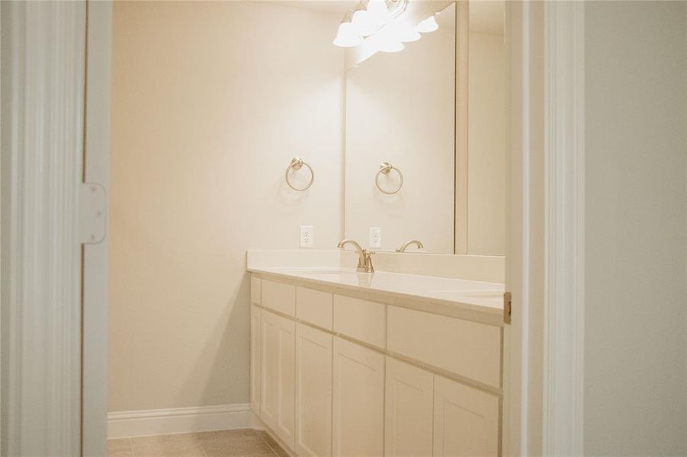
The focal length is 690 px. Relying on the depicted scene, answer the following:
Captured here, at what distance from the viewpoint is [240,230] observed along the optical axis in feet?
12.0

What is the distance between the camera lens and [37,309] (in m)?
1.01

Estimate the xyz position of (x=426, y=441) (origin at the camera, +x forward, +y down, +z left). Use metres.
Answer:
(1.79, 0.55, -0.21)

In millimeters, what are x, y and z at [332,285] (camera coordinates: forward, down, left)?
(2467, 202, 38)

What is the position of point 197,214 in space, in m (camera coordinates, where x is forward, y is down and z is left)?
(3.58, -0.07, 0.75)

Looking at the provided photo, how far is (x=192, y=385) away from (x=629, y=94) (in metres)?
2.80

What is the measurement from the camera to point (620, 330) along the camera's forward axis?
1327 millimetres

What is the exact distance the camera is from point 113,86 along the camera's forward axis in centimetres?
343

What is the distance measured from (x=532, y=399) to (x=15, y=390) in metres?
0.86

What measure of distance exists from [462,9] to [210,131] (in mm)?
1465

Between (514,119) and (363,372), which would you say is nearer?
(514,119)

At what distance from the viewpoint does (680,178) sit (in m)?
1.40

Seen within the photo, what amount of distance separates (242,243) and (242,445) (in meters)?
1.02

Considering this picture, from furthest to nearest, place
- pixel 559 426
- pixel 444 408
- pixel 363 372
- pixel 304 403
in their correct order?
pixel 304 403 > pixel 363 372 > pixel 444 408 > pixel 559 426

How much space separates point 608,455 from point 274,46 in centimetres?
294

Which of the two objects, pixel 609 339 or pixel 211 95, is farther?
pixel 211 95

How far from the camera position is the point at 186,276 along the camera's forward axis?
11.7ft

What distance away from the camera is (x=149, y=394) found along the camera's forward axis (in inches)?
138

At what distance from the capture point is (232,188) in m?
3.64

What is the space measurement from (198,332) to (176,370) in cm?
22

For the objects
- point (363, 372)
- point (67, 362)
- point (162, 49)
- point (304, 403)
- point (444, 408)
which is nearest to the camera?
point (67, 362)

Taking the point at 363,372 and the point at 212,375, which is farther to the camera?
the point at 212,375

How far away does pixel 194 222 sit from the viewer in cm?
358
